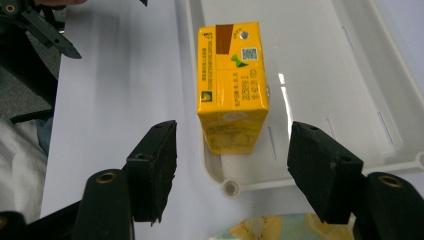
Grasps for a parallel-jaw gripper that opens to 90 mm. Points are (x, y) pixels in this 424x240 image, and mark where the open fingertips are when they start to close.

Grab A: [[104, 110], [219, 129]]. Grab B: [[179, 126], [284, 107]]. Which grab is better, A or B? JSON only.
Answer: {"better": "B", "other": "finger_hits_object"}

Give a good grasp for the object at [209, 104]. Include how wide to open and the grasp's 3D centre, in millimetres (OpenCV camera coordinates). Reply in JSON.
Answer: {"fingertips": [[186, 130], [278, 100]], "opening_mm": 68, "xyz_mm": [15, -3, 152]}

